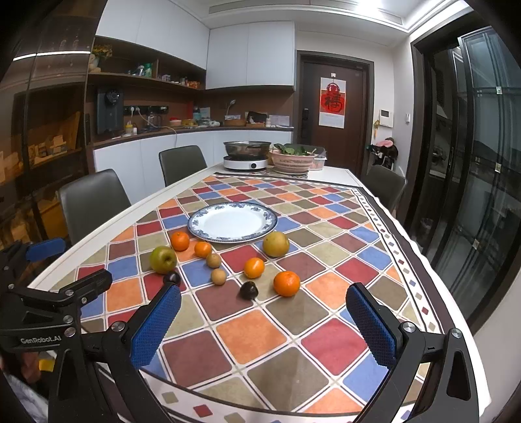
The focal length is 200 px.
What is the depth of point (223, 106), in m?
2.179
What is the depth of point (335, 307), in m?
0.263
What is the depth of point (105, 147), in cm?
80.2
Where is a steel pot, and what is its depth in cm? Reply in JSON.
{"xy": [236, 149], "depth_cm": 98.8}
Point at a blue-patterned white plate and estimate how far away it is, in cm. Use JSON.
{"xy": [227, 222], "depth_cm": 49.2}
